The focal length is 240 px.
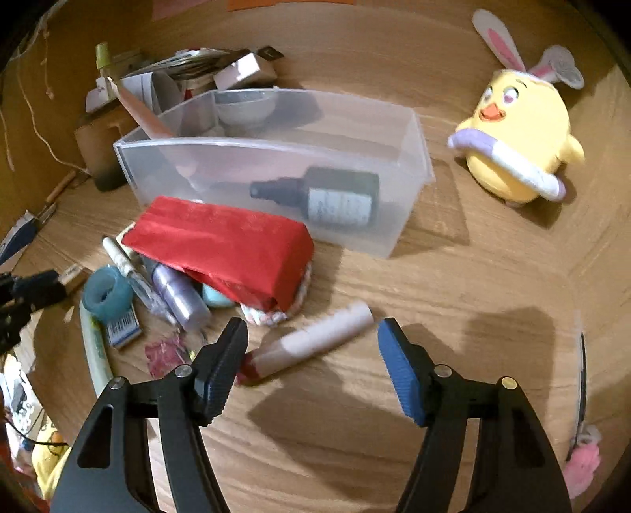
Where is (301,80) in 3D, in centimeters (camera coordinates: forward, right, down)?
(30.9, -1.6, -28.8)

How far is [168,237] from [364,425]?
0.526 feet

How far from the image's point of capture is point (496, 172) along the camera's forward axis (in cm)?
19.3

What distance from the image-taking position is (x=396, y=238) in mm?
155

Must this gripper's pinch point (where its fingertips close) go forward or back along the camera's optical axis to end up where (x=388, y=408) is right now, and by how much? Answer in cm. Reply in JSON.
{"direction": "back", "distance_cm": 2.2}

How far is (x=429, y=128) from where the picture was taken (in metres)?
0.31

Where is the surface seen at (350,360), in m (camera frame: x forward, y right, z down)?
(0.126, 0.022, 0.054)

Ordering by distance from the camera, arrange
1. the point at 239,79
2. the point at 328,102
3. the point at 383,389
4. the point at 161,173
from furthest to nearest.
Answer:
the point at 239,79 → the point at 328,102 → the point at 161,173 → the point at 383,389

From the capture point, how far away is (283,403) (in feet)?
0.36

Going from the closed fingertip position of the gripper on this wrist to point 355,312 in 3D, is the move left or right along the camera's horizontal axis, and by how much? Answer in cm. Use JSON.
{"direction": "right", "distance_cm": 2.3}

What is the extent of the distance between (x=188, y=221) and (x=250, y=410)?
0.12m

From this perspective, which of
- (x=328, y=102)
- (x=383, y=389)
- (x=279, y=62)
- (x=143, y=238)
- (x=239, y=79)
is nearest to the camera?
(x=383, y=389)

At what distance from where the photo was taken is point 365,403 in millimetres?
110

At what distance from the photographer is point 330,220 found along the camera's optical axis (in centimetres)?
16.0

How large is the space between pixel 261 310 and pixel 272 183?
79 millimetres

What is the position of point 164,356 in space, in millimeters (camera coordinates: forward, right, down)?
(116, -86, 55)

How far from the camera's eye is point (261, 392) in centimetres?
11.3

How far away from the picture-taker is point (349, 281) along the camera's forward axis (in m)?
0.16

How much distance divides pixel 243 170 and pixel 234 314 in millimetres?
91

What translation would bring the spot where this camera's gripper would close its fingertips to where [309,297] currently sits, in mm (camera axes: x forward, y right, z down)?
(23, -2, -15)

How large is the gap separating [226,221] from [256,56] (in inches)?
10.99

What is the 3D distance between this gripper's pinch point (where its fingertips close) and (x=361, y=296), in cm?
4.2

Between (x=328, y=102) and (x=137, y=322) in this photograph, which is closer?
(x=137, y=322)

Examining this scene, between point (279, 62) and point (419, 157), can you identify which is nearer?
point (419, 157)

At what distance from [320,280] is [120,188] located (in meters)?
0.29

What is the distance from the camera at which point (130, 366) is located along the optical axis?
0.367 feet

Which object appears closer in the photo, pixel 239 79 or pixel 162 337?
pixel 162 337
